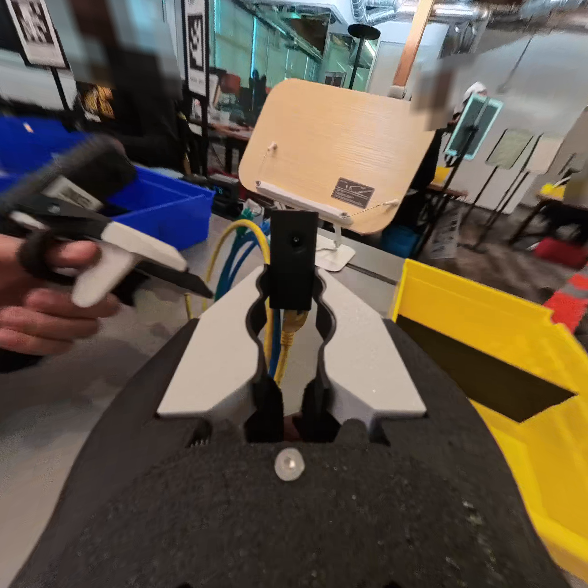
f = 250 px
- From where this photo was taken, how far away is the yellow bin located at (477,334) in centimeters?
- The camera is 40.8 centimetres from the yellow bin located at (477,334).
- For this image, determine the depth of the black switch located at (292,254). [centimeters]
- Depth: 12.8 centimetres.
- Estimate depth: the point at (584,69). [centimeters]
- 417.3 centimetres from the camera.
- If I'm looking through this camera, how far away is the point at (417,346) in centimeters?
- 8.2 centimetres.
